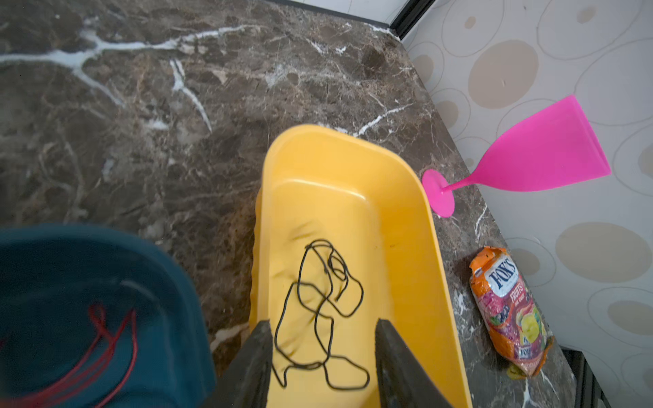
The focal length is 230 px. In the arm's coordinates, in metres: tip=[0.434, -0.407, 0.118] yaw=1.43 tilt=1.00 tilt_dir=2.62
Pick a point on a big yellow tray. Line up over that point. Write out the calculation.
Big yellow tray: at (341, 191)
Going straight down, the gripper lands at: (255, 328)
Error right in the picture ~ 0.075 m
Error up in the picture ~ 0.122 m
Picture right, in the arm's axes = (cos(yaw), sin(yaw)) = (cos(1.43), sin(1.43)) = (0.140, 0.990)
Picture up, in the arm's axes = (-sin(yaw), cos(yaw)) = (-0.990, 0.140)
Move = error right * picture right + error up * picture up = 0.075 * (0.140, 0.990) + 0.122 * (-0.990, 0.140) = (-0.110, 0.091) m
New position = tip + move = (0.434, -0.407) + (-0.110, 0.091) = (0.324, -0.316) m
Distance to move = sqrt((-0.110)**2 + 0.091**2) = 0.143 m
Lined up before the move (within 0.02 m)? 0.143 >= 0.02, so no
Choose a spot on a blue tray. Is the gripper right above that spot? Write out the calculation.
Blue tray: at (66, 267)
Going straight down, the gripper lands at: (255, 328)
Error right in the picture ~ -0.105 m
Error up in the picture ~ 0.029 m
Picture right, in the arm's axes = (cos(yaw), sin(yaw)) = (cos(1.43), sin(1.43)) = (0.140, 0.990)
Picture up, in the arm's axes = (-sin(yaw), cos(yaw)) = (-0.990, 0.140)
Move = error right * picture right + error up * picture up = -0.105 * (0.140, 0.990) + 0.029 * (-0.990, 0.140) = (-0.043, -0.100) m
New position = tip + move = (0.434, -0.407) + (-0.043, -0.100) = (0.391, -0.507) m
Distance to move = sqrt((-0.043)**2 + (-0.100)**2) = 0.109 m
Lined up (within 0.02 m)? 0.109 >= 0.02, so no
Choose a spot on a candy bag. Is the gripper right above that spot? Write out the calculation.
Candy bag: at (513, 319)
Going straight down, the gripper lands at: (255, 328)
Error right in the picture ~ 0.330 m
Error up in the picture ~ 0.003 m
Picture right, in the arm's axes = (cos(yaw), sin(yaw)) = (cos(1.43), sin(1.43)) = (0.140, 0.990)
Picture up, in the arm's axes = (-sin(yaw), cos(yaw)) = (-0.990, 0.140)
Move = error right * picture right + error up * picture up = 0.330 * (0.140, 0.990) + 0.003 * (-0.990, 0.140) = (0.043, 0.327) m
New position = tip + move = (0.434, -0.407) + (0.043, 0.327) = (0.477, -0.080) m
Distance to move = sqrt(0.043**2 + 0.327**2) = 0.330 m
Lined up (within 0.02 m)? 0.330 >= 0.02, so no
